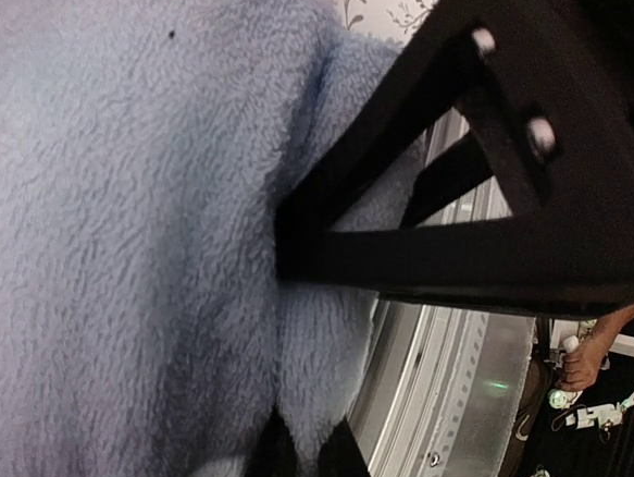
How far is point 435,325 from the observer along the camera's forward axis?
0.187m

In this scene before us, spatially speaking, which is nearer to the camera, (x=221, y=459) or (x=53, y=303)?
(x=53, y=303)

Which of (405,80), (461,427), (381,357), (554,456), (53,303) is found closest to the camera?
(53,303)

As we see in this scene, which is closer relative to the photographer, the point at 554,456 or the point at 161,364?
the point at 161,364

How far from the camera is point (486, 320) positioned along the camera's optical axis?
0.872 feet

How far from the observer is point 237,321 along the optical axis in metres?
0.076

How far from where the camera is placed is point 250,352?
0.077 meters

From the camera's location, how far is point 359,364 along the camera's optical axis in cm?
9.2

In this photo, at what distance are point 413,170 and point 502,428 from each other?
1.614 ft

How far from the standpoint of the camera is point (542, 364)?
759 mm

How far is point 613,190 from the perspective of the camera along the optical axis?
0.041m

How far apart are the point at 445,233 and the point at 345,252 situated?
0.022 meters

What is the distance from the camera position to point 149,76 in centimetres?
5.6

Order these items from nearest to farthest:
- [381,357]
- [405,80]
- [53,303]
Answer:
[53,303] → [405,80] → [381,357]

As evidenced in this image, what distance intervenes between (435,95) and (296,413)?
76 mm

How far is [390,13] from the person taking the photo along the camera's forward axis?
0.146 metres

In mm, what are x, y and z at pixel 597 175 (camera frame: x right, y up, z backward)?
(41, 9, -43)

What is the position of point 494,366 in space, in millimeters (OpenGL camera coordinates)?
(168, -121, -310)

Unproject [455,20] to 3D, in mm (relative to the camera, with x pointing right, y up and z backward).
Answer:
(27, 43, -61)

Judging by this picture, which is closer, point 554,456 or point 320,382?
point 320,382

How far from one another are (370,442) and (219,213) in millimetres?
133

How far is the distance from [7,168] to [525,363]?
0.652 meters

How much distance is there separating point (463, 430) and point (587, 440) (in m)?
0.703
